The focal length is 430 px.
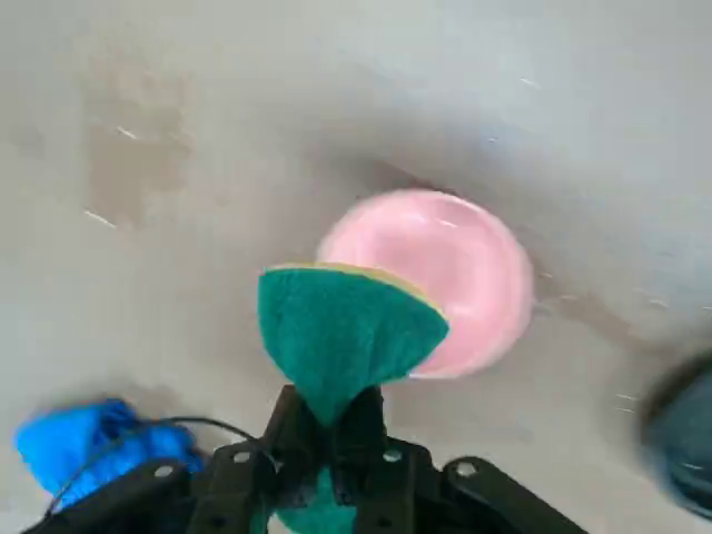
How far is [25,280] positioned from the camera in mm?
410

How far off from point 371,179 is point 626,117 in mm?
173

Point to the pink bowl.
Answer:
(450, 279)

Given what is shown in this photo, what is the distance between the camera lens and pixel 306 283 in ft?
0.436

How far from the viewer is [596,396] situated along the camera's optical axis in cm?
35.4

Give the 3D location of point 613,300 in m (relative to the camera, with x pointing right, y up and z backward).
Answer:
(0.191, -0.022, -0.322)

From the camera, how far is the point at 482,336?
1.005 feet

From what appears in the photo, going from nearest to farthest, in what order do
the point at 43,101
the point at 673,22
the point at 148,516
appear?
the point at 148,516, the point at 673,22, the point at 43,101

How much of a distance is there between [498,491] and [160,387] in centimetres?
41.8

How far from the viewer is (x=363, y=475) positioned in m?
0.108

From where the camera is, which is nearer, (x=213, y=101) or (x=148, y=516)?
(x=148, y=516)

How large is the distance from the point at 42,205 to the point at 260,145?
0.702 ft

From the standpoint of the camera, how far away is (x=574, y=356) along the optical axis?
34.4 cm

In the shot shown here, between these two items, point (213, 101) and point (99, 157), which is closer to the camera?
point (213, 101)

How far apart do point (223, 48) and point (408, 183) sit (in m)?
0.162

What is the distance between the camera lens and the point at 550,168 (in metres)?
0.295

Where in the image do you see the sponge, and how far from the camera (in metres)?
[345, 333], 0.131 metres

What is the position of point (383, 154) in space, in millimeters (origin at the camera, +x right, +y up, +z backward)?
(17, 85, -311)

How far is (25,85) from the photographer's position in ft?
1.102
